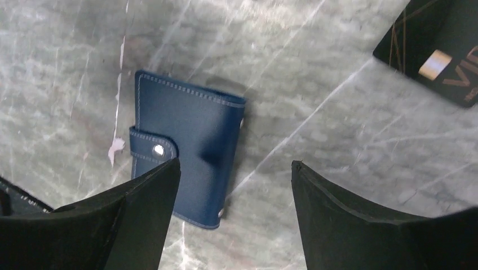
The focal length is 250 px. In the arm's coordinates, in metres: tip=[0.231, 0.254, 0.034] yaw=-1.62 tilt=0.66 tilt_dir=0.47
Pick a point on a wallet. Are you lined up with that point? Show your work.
Wallet: at (190, 115)
Where the gripper would land if lowered straight down: (247, 151)
Offset right in the picture: about -0.033 m
Offset up in the picture: about 0.026 m
Picture right, in the arm's axes = (cos(yaw), sin(yaw)) = (cos(-1.62), sin(-1.62)) = (-0.049, -0.999)
Picture up, in the arm's axes = (-sin(yaw), cos(yaw)) = (0.999, -0.049)
Move = offset right * picture right + offset up * picture up = -0.033 * (-0.049, -0.999) + 0.026 * (0.999, -0.049) = (0.028, 0.032) m
Goal = tip + move = (0.231, 0.254) + (0.028, 0.032) = (0.259, 0.286) m
Length of the move = sqrt(0.028^2 + 0.032^2) = 0.043 m
Lined up (within 0.02 m)? 0.043 >= 0.02, so no
